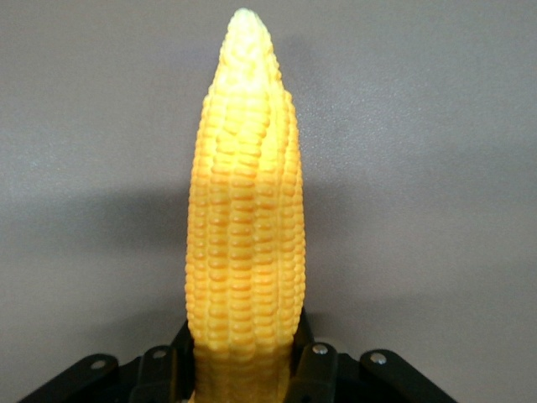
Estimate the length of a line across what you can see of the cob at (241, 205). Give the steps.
Real size ≈ 4.3 cm
Edges: (189, 205), (302, 205)
Apparent size = 302 - 189 = 113 px
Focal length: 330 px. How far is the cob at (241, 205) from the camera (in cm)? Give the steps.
Depth = focal length · real size / apparent size = 330 · 4.3 / 113 = 12.6 cm
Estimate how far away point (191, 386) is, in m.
0.13
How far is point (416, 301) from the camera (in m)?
0.15
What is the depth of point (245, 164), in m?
0.11
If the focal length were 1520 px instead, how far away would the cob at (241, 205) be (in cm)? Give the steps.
Depth = focal length · real size / apparent size = 1520 · 4.3 / 113 = 57.8 cm
